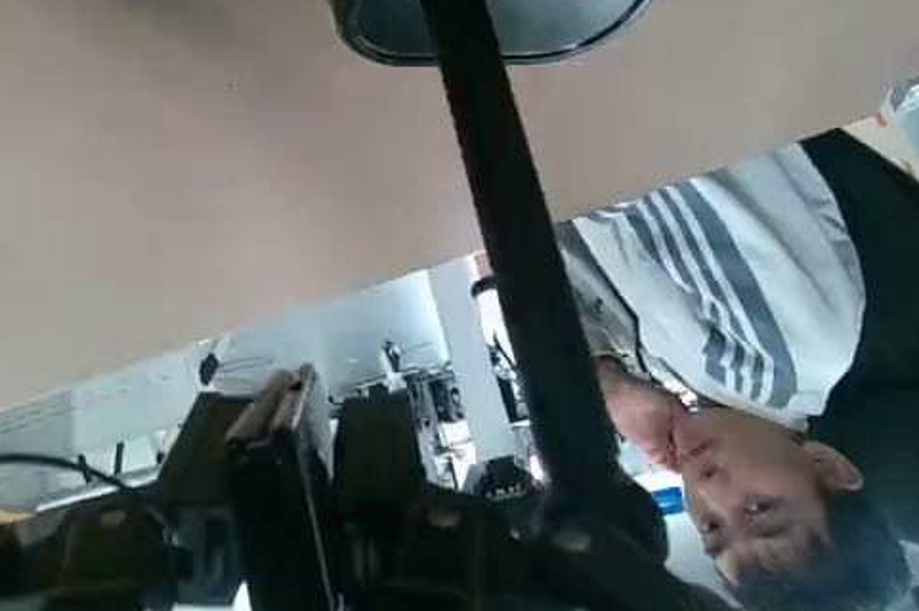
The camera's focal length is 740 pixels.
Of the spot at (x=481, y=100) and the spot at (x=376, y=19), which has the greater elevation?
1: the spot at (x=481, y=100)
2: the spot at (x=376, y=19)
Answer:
1
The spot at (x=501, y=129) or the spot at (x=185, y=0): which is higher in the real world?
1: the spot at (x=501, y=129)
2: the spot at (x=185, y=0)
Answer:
1
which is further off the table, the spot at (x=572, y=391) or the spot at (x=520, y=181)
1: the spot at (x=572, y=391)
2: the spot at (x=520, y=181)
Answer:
1
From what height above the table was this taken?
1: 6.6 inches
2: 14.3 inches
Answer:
1
